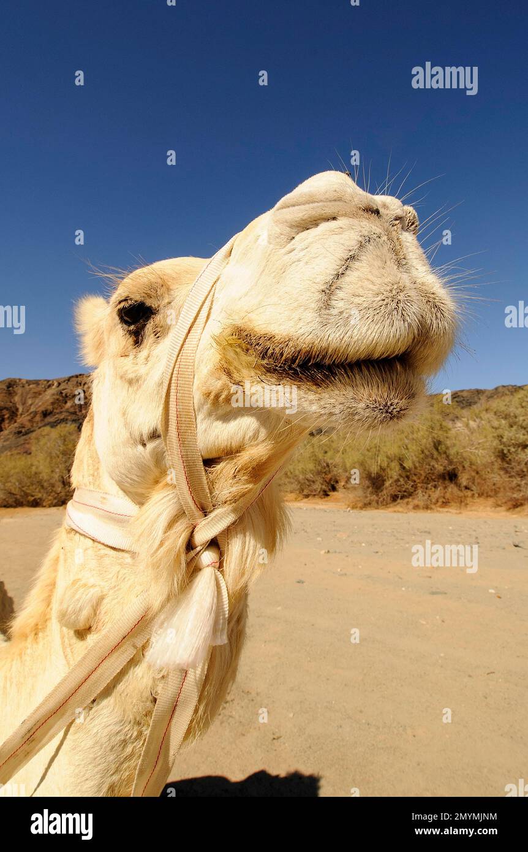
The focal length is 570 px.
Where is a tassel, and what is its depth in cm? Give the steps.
Location: (191, 624)
Edge pixels: (163, 668), (222, 576)
Apparent size = √((222 − 163)² + (668 − 576)²) = 109 px
Actual size ≈ 12.0 cm
Distance from the camera = focal length × actual size ÷ apparent size = 570 × 12.0 ÷ 109 = 62.8 cm
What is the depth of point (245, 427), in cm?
65.0
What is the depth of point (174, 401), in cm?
65.8
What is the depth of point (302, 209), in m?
0.606
